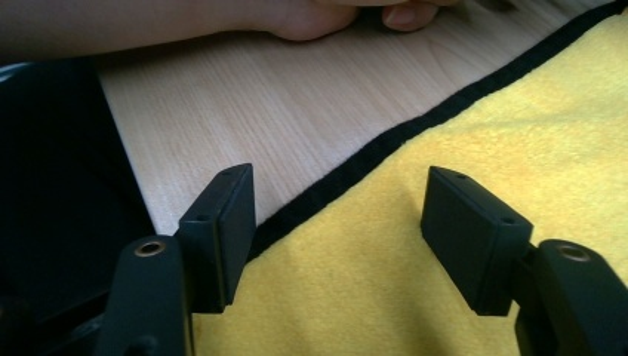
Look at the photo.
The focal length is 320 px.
Q: Report the point-to-point distance between the point at column 471, row 266 and the point at column 308, row 100. Use centimetres. Roughly is fine. Tell me briefly.
A: 9 centimetres or so.
Q: In this image, is the point at column 471, row 266 over 3 centimetres away from the camera?
A: yes
Q: the point at column 627, row 162 further than 7 centimetres from cam
A: yes
Q: Tell me the distance from the viewpoint to the point at column 442, row 110. Use centimetres. Roughly is fine. Tell me briefly.
A: I'd estimate 13 centimetres.
Q: Work out how far the point at column 351, row 27 is from the point at column 627, row 162. Use centimetres. Roughly is fine. Tell me briefly.
A: ~12 centimetres
Q: Guess how far the point at column 308, row 100 is from the lens. Use centimetres. Roughly is fine. Tell me briefly.
A: About 14 centimetres from the camera.
